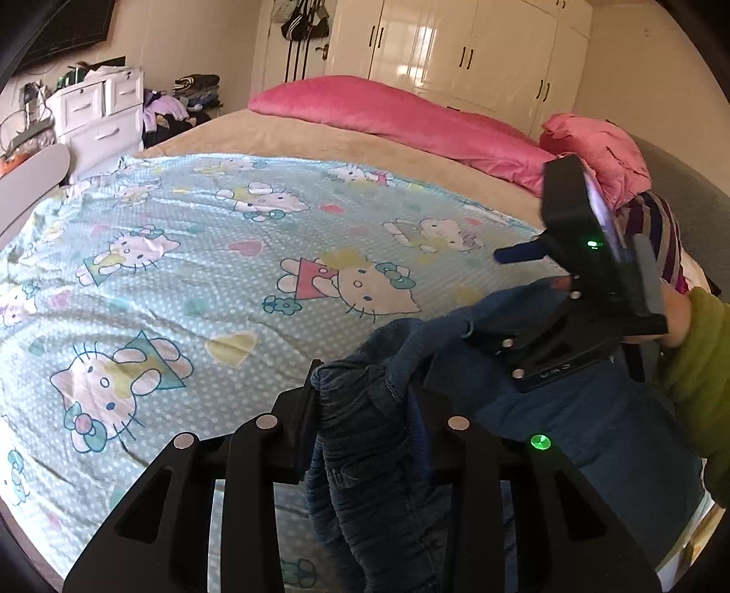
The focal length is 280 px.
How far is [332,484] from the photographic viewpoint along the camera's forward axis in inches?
4.14

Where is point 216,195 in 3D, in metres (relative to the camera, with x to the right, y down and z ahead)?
(-0.196, -0.141, 0.322)

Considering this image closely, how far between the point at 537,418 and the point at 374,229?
256 mm

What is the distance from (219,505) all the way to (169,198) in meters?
0.378

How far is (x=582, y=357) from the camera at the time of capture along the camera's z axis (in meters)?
0.126

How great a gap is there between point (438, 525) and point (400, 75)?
8.881 ft

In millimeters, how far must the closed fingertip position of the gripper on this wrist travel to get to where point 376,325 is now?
85

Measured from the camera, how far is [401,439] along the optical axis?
114 millimetres

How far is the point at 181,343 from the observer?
16.6 centimetres

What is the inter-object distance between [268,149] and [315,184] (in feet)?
0.745

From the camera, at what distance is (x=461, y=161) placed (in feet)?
2.326

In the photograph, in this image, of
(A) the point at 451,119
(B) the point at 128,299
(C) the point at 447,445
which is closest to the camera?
(C) the point at 447,445

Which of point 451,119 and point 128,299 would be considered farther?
point 451,119

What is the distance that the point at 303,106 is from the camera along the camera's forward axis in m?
0.826

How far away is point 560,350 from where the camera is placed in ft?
0.455

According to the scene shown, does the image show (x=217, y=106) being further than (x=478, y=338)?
Yes

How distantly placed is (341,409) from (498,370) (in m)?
0.118

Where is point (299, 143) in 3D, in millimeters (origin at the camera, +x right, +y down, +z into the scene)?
(-149, -369, 574)

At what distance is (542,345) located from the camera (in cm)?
15.2

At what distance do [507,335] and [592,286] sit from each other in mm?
71

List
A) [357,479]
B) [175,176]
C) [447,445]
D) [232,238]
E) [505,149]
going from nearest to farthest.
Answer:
[447,445]
[357,479]
[232,238]
[175,176]
[505,149]

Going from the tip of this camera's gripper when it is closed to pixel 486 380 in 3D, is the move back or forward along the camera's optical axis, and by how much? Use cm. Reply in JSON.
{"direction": "forward", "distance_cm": 3.7}

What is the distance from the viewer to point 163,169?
0.378 metres

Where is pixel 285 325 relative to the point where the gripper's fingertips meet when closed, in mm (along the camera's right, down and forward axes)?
(-55, -17, 66)

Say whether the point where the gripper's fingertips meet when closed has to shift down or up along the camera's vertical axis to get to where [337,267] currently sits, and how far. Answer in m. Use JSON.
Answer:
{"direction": "up", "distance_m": 0.064}

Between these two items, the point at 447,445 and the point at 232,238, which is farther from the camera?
the point at 232,238

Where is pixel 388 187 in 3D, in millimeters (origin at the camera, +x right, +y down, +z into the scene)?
(41, -180, 422)
